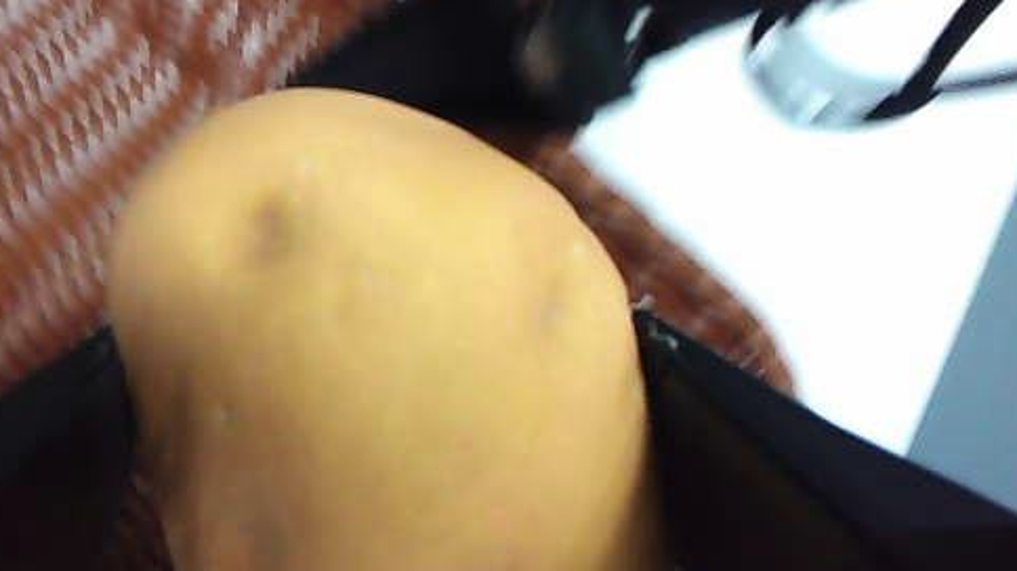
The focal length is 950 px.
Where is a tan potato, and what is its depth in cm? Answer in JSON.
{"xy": [375, 328], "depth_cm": 9.5}
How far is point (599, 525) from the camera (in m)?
0.10
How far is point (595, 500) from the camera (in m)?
0.10
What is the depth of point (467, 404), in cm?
9.4
